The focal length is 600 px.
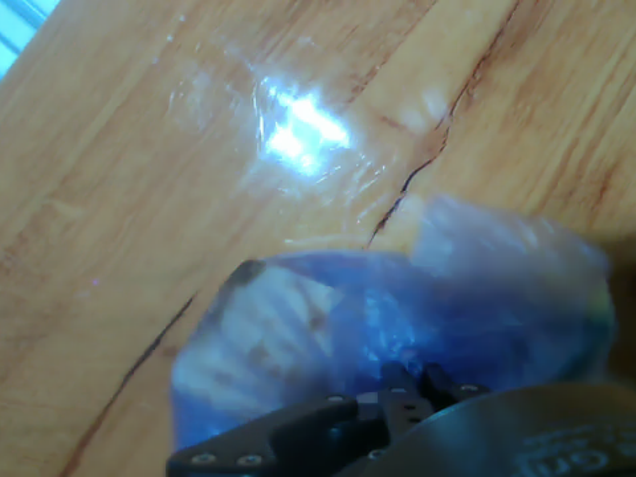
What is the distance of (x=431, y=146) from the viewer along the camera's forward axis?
0.336m

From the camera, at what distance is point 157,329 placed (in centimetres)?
35.2

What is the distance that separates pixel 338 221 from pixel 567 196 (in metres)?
0.127

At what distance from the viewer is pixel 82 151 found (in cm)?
34.7

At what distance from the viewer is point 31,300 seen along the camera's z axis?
35.5 cm

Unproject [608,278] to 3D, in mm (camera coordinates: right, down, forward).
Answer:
(162, 22, 336)

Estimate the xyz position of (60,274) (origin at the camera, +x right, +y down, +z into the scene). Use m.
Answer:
(-0.152, 0.021, 0.353)

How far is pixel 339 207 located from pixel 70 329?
0.175m

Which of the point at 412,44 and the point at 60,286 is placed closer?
the point at 412,44

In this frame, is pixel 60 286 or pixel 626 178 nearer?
pixel 626 178

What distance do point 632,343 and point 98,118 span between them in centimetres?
32.8

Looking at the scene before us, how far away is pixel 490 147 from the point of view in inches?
13.14

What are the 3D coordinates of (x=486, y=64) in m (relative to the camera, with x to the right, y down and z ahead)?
(0.092, -0.095, 0.331)

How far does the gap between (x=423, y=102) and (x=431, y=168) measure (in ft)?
0.121

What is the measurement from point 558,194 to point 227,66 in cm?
19.8

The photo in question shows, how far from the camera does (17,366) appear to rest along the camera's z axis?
35.8 centimetres

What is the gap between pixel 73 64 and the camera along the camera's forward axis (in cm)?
34.3

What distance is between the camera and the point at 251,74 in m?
0.338

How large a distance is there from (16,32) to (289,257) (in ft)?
0.670

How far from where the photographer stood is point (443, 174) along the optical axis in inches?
13.24
